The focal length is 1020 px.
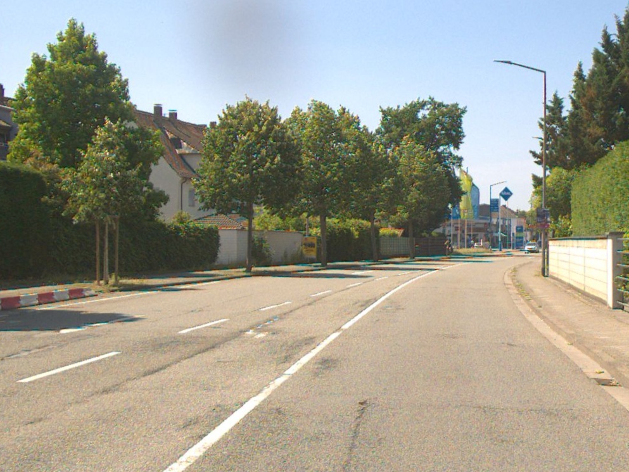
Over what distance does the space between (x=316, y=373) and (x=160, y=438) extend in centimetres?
390

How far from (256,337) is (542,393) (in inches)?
277

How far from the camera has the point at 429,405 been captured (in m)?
9.51

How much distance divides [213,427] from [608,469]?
329 cm

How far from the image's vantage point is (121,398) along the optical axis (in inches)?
396

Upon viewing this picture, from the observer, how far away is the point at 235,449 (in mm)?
7666

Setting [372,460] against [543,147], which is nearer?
[372,460]

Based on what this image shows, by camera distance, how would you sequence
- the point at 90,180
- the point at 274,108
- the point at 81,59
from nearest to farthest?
the point at 90,180
the point at 81,59
the point at 274,108

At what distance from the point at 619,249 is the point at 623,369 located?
1060 cm

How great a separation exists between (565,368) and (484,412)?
3.43 metres

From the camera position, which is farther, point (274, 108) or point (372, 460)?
point (274, 108)

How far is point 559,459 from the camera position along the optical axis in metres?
7.15

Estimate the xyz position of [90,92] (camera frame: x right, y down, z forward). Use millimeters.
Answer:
(-8652, -5330, 41061)

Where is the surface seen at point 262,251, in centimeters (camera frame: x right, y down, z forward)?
(-277, 82, 5608)

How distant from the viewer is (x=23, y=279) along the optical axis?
35.9 meters

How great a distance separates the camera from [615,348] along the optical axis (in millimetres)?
13715

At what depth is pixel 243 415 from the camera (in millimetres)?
9070

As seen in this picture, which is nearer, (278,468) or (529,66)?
(278,468)

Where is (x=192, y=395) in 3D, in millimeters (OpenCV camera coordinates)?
(-1182, 1497, 10244)

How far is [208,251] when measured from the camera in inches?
1960

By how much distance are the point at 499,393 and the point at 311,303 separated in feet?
49.5

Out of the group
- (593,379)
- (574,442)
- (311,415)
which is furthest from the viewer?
(593,379)

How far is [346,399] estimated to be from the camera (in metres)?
9.90
